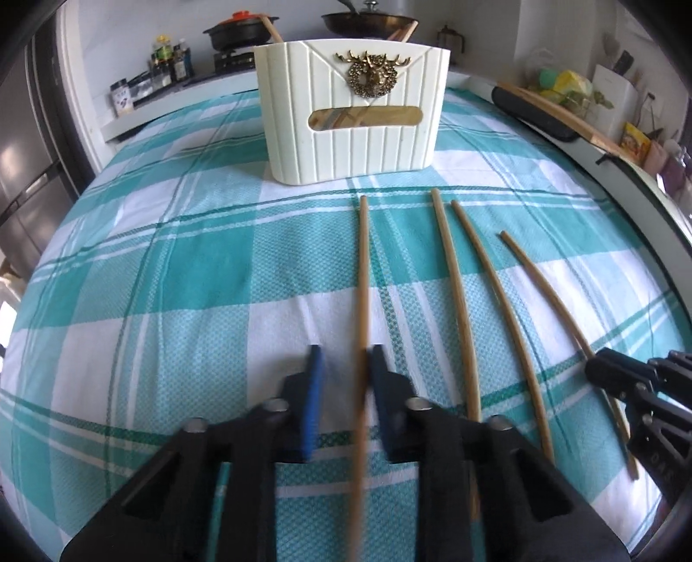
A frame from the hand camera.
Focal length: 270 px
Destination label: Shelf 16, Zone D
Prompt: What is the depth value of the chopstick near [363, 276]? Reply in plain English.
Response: Maybe 15.6cm.

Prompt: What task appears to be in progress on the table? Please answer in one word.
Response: Tidying

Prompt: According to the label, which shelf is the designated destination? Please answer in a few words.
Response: Shelf 16

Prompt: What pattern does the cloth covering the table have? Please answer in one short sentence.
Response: The cloth has a plaid pattern in teal and white.

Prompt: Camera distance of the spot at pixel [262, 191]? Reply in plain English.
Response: Looks like 21.3cm.

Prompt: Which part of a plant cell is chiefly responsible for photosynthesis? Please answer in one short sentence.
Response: The chloroplast is chiefly responsible for photosynthesis.

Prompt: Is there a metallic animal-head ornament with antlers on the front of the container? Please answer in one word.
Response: Yes

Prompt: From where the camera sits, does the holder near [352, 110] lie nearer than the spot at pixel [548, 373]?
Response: no

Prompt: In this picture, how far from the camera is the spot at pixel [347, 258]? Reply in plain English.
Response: It's roughly 16.4cm from the lens.

